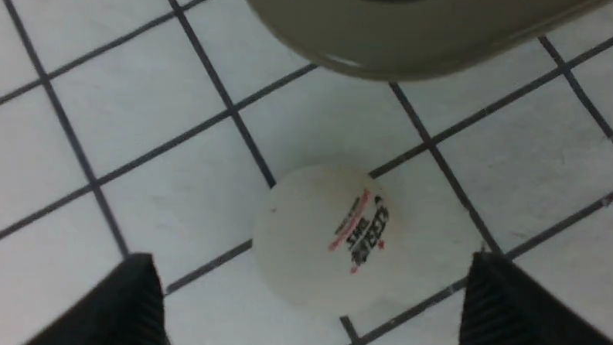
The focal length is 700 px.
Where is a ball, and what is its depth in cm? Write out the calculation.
Position in the image: (328, 226)
Edge pixels: (314, 311), (342, 165)
Apparent size = √((342 − 314)² + (311 − 165)²) = 149 px
Physical size ≈ 3.9 cm
Distance = focal length × physical size ÷ apparent size = 700 × 3.9 ÷ 149 = 18.3 cm
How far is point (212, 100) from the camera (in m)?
0.225
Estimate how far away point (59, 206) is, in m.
0.217
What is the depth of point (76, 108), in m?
0.226
